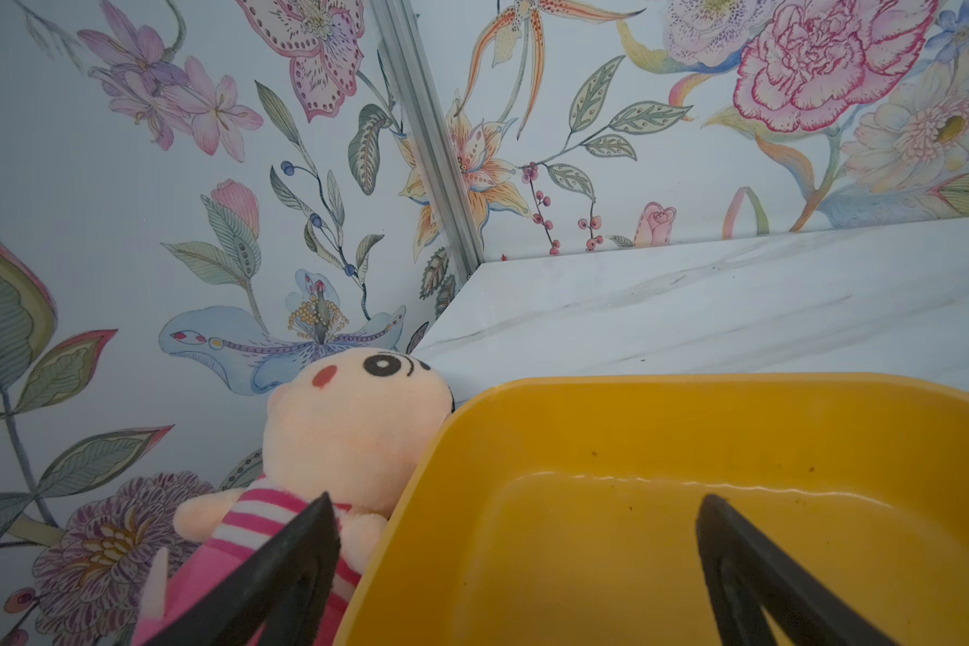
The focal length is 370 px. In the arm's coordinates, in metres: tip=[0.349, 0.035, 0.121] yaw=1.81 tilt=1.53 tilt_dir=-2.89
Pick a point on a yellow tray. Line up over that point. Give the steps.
Yellow tray: at (895, 470)
Going straight down, the gripper lands: below the image
Gap right in the image ≈ 0.141 m
Gap up in the image ≈ 0.040 m
Image right, in the arm's axes = (cos(yaw), sin(yaw)) = (cos(1.81), sin(1.81)) = (-0.237, 0.972)
Image up, in the arm's axes = (-sin(yaw), cos(yaw)) = (-0.972, -0.237)
Move = gap right × image right + gap up × image up = 0.141 × (-0.237, 0.972) + 0.040 × (-0.972, -0.237) = (-0.072, 0.128) m
New position = tip + move = (0.349, 0.035) + (-0.072, 0.128) = (0.277, 0.163) m
Distance to move = √((-0.072)² + 0.128²) = 0.147 m
Lined up before the move (within 0.02 m)? 0.147 ≥ 0.02, so no
